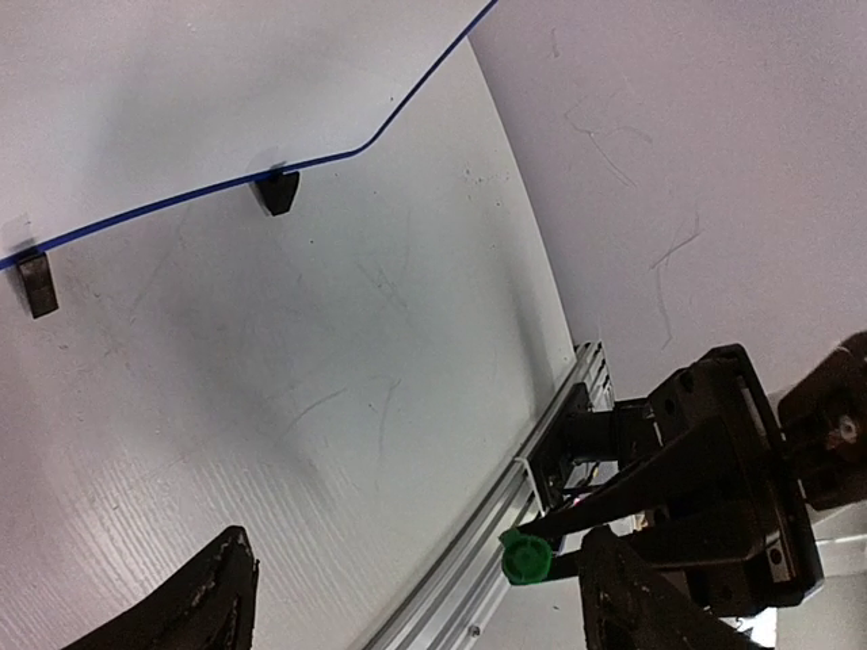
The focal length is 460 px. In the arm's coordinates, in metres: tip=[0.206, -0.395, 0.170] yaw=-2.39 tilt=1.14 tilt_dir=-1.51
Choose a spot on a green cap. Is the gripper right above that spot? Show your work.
Green cap: pixel (529, 554)
Where the gripper would land: (149, 489)
Gap right in the image ≈ 0.045 m
Gap up in the image ≈ -0.009 m
Image right, in the arm's axes = (cos(yaw), sin(yaw)) = (cos(-2.39), sin(-2.39)) = (-0.731, -0.683)
Image up, in the arm's axes = (-sin(yaw), cos(yaw)) = (0.683, -0.731)
Move = gap right × image right + gap up × image up = 0.045 × (-0.731, -0.683) + (-0.009) × (0.683, -0.731) = (-0.039, -0.024) m
Target = tip + move = (0.206, -0.395) + (-0.039, -0.024) = (0.167, -0.419) m
Length of the move = √((-0.039)² + (-0.024)²) = 0.046 m
Lined up (within 0.02 m)? 0.046 ≥ 0.02, so no
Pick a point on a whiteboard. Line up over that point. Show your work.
Whiteboard: pixel (320, 375)
Where the gripper would land: (149, 489)
Gap right in the image ≈ 0.106 m
Gap up in the image ≈ 0.076 m
Image right, in the arm's axes = (cos(yaw), sin(yaw)) = (cos(-2.39), sin(-2.39)) = (-0.731, -0.683)
Image up, in the arm's axes = (-sin(yaw), cos(yaw)) = (0.683, -0.731)
Move = gap right × image right + gap up × image up = 0.106 × (-0.731, -0.683) + 0.076 × (0.683, -0.731) = (-0.026, -0.128) m
Target = tip + move = (0.206, -0.395) + (-0.026, -0.128) = (0.180, -0.523) m
Length of the move = √((-0.026)² + (-0.128)²) = 0.131 m
Lined up before moving (within 0.02 m)? 0.131 ≥ 0.02, so no
